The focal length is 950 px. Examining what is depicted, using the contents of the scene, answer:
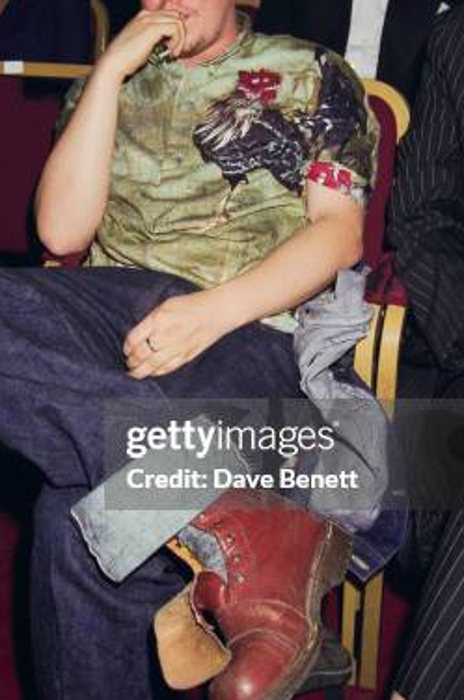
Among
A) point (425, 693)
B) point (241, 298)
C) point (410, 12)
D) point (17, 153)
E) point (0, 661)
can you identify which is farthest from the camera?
point (410, 12)

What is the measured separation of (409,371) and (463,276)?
0.72 ft

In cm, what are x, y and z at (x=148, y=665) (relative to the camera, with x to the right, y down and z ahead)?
(-14, 51, 158)

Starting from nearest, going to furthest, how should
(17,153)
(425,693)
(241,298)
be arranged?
(425,693), (241,298), (17,153)

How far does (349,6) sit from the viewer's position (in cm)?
323

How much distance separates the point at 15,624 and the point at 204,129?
46.7 inches

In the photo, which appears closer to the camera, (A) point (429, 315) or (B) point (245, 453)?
(B) point (245, 453)

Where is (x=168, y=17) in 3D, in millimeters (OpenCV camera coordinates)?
(-124, -653, 1809)

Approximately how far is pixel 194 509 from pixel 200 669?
0.73 ft

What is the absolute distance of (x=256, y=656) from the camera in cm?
135

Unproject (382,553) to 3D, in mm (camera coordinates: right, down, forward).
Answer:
(255, 343, 1654)

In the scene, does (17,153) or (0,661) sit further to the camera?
(17,153)

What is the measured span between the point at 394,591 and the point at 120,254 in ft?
3.57

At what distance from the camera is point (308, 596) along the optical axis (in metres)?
1.44

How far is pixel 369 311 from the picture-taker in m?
1.73

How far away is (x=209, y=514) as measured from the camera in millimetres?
1453

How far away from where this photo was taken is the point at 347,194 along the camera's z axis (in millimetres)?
1818

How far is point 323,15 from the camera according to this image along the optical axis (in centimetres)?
323

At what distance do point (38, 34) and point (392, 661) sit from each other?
2465 millimetres

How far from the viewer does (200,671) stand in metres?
1.39

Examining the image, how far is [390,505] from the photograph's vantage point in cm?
165

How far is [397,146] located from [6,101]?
1.05 metres

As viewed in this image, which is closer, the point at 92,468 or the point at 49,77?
the point at 92,468
